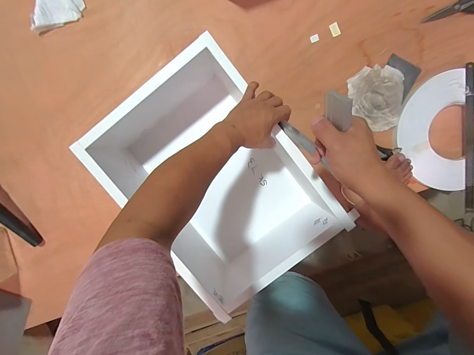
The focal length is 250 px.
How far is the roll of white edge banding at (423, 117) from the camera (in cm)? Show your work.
Edge pixels: (447, 70), (446, 191)
True size: about 34.4 cm
Size in the image = sqrt((447 - 446)^2 + (191 - 70)^2) = 121 px
Depth = focal length * true size / size in the image = 250 * 34.4 / 121 = 71.1 cm
